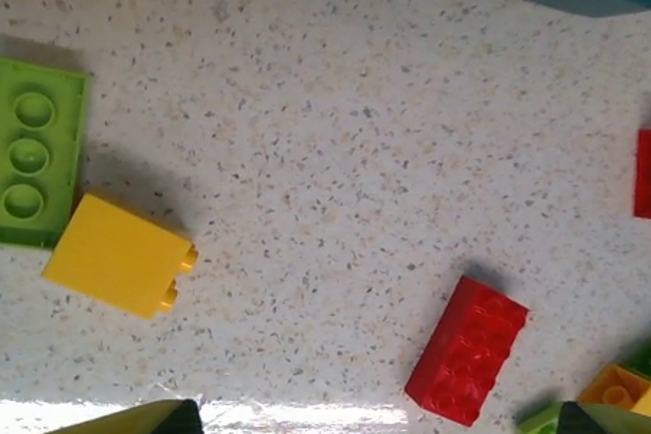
Which of the yellow brick at (114,257) or the small square green brick at (536,433) would a wiper moving downward from the image's top border reach sooner?
Answer:
The yellow brick
Sorting items by how far they are from the camera, farthest first, does the small square green brick at (536,433) come after the yellow brick at (114,257)?
Answer:
No
Would a leftward sideways sweep of the gripper, in the camera's view, be the direction that could clip the small square green brick at (536,433)?
Answer:
No
Which direction should a lid resting on the small square green brick at (536,433) be shifted in the image to cover the yellow brick at (114,257) instead, left or right?
Answer:
Left
If you kept only the pixel columns with index below width / 2, would the yellow brick at (114,257) still be visible?
Answer:
Yes
